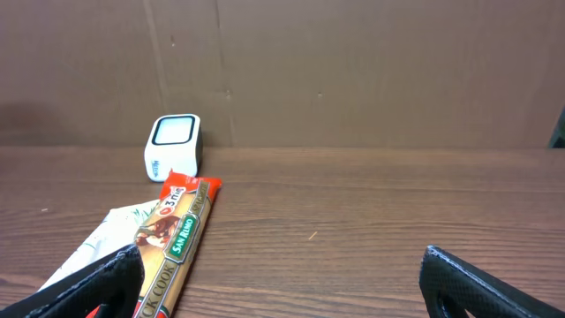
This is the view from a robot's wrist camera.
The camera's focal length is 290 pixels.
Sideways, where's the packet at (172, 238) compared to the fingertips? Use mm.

left by 123 mm

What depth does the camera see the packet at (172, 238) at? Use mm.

324 mm

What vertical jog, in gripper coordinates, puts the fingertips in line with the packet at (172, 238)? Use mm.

down by 147 mm

